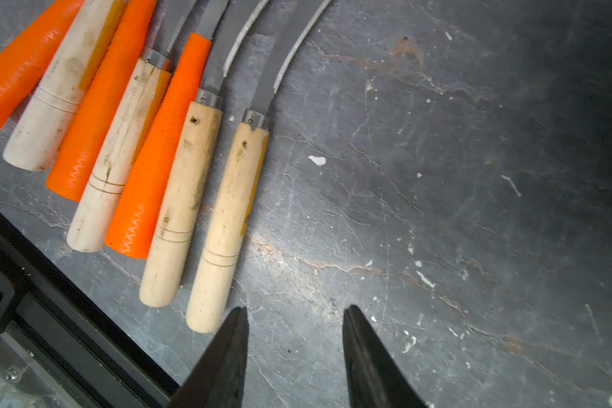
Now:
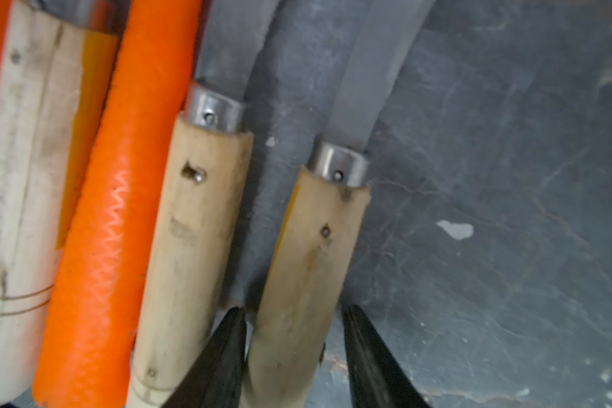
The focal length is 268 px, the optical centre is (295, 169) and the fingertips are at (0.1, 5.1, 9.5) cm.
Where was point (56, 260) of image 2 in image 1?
[130, 170]
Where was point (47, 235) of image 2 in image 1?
[130, 153]
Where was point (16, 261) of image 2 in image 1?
[115, 163]
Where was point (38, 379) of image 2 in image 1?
[109, 233]
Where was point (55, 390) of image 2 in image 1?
[117, 237]
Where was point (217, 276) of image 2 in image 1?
[201, 173]
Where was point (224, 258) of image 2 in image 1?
[205, 165]
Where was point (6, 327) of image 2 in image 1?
[102, 199]
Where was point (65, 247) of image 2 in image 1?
[135, 161]
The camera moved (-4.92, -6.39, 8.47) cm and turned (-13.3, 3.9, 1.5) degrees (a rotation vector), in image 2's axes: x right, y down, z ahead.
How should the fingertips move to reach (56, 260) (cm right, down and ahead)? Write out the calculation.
Same point in image 1: (130, 170)
Lens distortion: small
With the camera's turn undone = (130, 170) rotated by (13.3, -3.9, -1.5) degrees = (98, 110)
Shift in y = 110 − 260 = -150 px
Pixels from centre = 110 − 169 = -59 px
Depth = (focal length × move down − pixels from centre × move ahead) ÷ shift = (268 × (-6.39) − (-59) × 8.47) ÷ (-150) = (-1712.52 − (-499.73)) ÷ (-150) = -1212.79 ÷ (-150) = 8.1 cm
Right of the camera = (x − centre x) × depth ÷ focal length = (56 − 295) × 8.1 ÷ 268 = -7.2 cm
Down from the camera = (y − centre y) × depth ÷ focal length = (260 − 169) × 8.1 ÷ 268 = 2.8 cm
Offset = (right, down, depth) − fingertips = (-7.2, 2.8, 8.1) − (0.1, 5.1, 9.5) = (-7.3, -2.3, -1.4) cm
Is that point where the fingertips would close? no
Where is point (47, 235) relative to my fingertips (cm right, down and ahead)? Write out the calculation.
Same point in image 1: (130, 153)
Lens distortion: small
With the camera's turn undone = (130, 153) rotated by (13.3, -3.9, -1.5) degrees = (95, 91)
Shift in y = 91 − 235 = -144 px
Pixels from centre = 91 − 169 = -78 px
Depth = (focal length × move down − pixels from centre × move ahead) ÷ shift = (268 × (-6.39) − (-78) × 8.47) ÷ (-144) = (-1712.52 − (-660.66)) ÷ (-144) = -1051.86 ÷ (-144) = 7.3 cm
Right of the camera = (x − centre x) × depth ÷ focal length = (47 − 295) × 7.3 ÷ 268 = -6.8 cm
Down from the camera = (y − centre y) × depth ÷ focal length = (235 − 169) × 7.3 ÷ 268 = 1.8 cm
Offset = (right, down, depth) − fingertips = (-6.8, 1.8, 7.3) − (0.1, 5.1, 9.5) = (-6.9, -3.3, -2.2) cm
Is that point where the fingertips would close? no
